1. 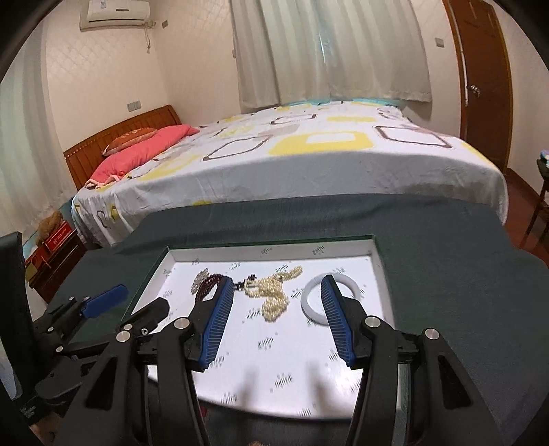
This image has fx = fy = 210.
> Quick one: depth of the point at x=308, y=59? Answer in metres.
1.236 meters
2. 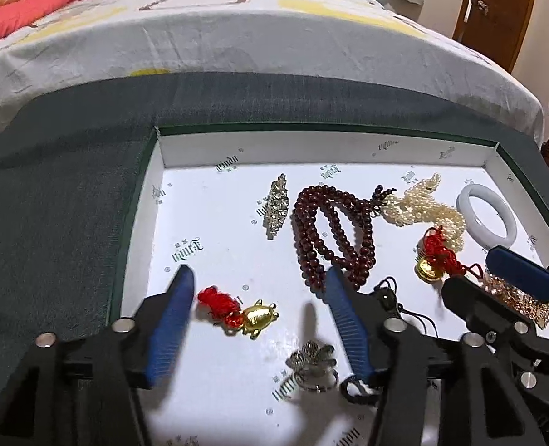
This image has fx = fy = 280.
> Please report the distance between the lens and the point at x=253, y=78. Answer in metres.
0.323 meters
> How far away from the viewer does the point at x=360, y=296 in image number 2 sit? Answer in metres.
0.097 meters
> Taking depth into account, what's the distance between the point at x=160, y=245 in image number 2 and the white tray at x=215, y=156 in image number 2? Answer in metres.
0.076 meters
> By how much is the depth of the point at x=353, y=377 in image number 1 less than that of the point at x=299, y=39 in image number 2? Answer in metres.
0.177 meters
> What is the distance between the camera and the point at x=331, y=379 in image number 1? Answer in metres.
0.157 meters
